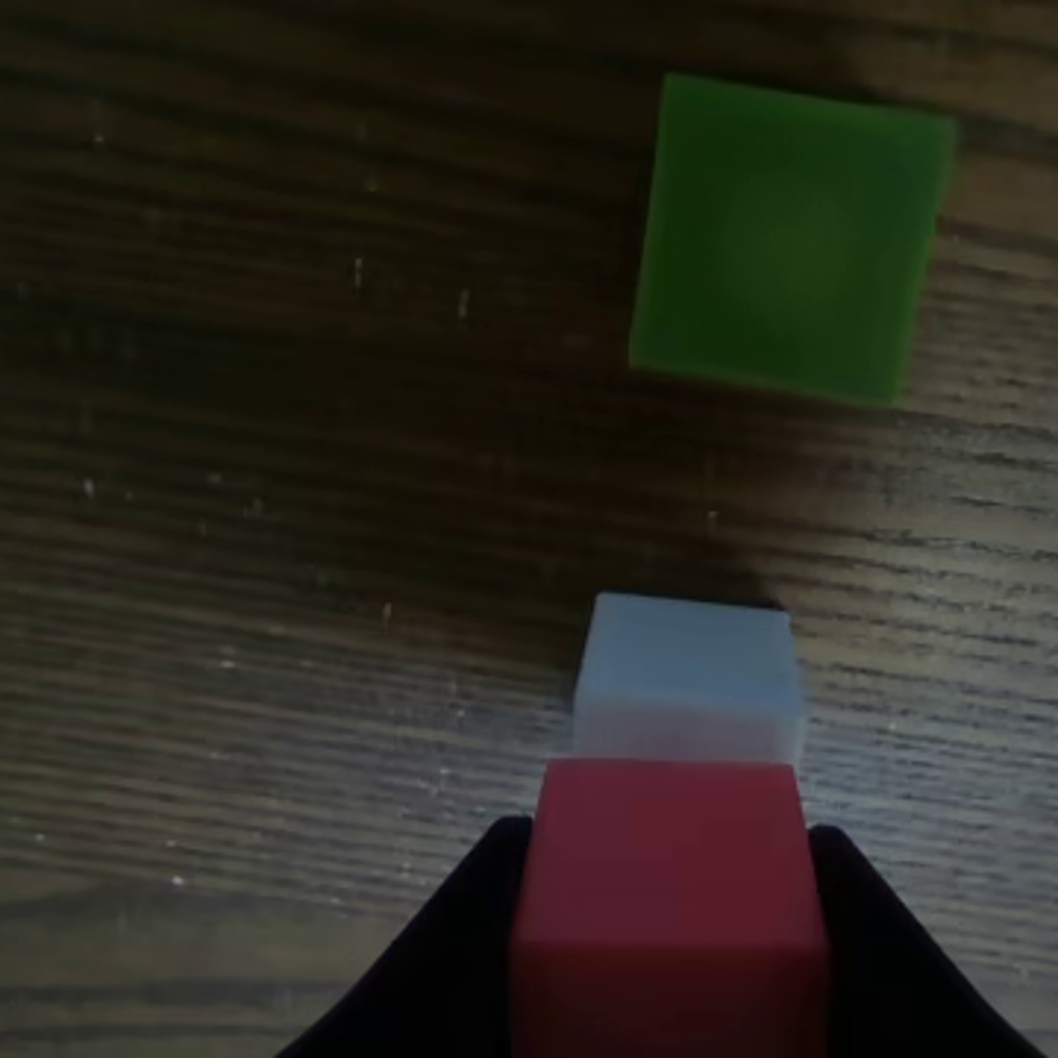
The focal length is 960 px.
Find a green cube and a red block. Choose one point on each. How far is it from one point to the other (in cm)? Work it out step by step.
Green cube: at (797, 192), depth ≈ 8.3 cm
Red block: at (665, 930), depth ≈ 7.8 cm
Offset in the image plane ≈ 6.3 cm
Depth offset = 8.3 - 7.8 = 0.5 cm
Straight-line distance = sqrt(offset in the image plane^2 + depth offset^2) = sqrt(6.3^2 + 0.5^2) = 6.3 cm
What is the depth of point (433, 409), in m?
0.119
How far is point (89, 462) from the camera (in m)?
0.123
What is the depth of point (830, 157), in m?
0.082
